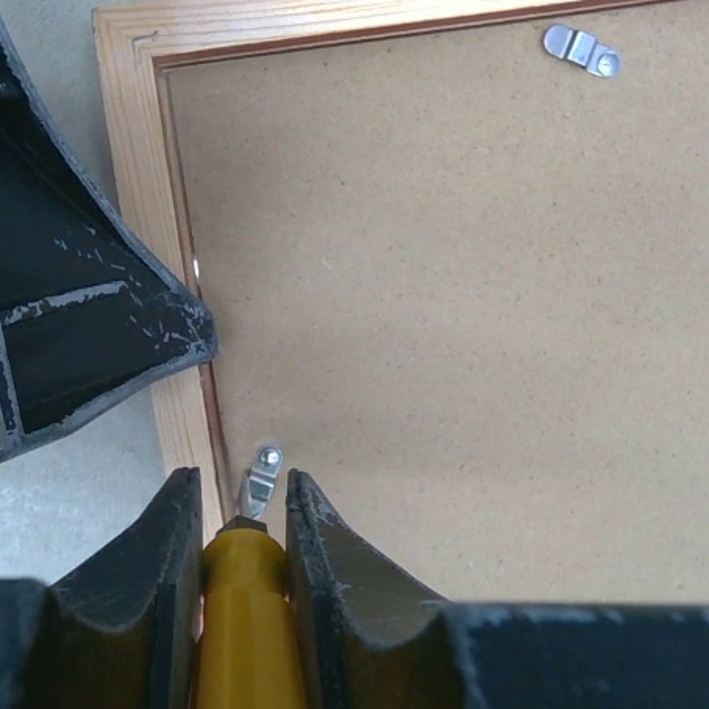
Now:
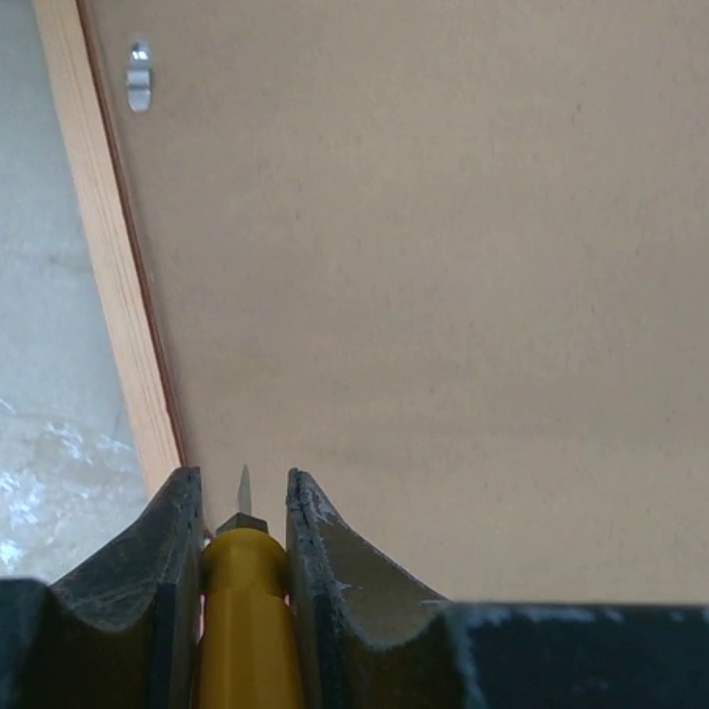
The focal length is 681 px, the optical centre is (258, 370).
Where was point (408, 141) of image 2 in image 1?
[560, 564]
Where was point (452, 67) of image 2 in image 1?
[617, 495]
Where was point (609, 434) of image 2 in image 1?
out of view
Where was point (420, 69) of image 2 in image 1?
[584, 494]
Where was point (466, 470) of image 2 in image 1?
out of view
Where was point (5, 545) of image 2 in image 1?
out of view
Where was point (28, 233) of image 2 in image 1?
hidden
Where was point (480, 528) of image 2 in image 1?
out of view
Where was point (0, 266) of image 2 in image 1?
hidden
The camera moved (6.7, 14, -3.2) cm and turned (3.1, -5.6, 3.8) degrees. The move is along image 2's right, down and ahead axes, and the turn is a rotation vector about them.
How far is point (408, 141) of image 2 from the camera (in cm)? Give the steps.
In image 1: (560, 564)
Lens distortion: small
Without the rotation = (560, 564) rotated by (-3.1, 5.6, -3.8) degrees = (664, 591)
Shift in y = 591 - 141 = 450 px
Pixels from centre = 591 - 370 = 221 px
Depth = (focal length * move down - pixels from centre * move ahead) / shift = (681 * 14 - 221 * (-3.2)) / 450 = (9534 - (-707.2)) / 450 = 10241.2 / 450 = 22.8 cm
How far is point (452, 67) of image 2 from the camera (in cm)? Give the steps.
In image 1: (617, 495)
Lens distortion: small
Without the rotation = (617, 495) rotated by (-3.1, 5.6, -3.8) degrees = (721, 514)
Shift in y = 514 - 67 = 447 px
Pixels from centre = 514 - 370 = 144 px
Depth = (focal length * move down - pixels from centre * move ahead) / shift = (681 * 14 - 144 * (-3.2)) / 447 = (9534 - (-460.8)) / 447 = 9994.8 / 447 = 22.4 cm
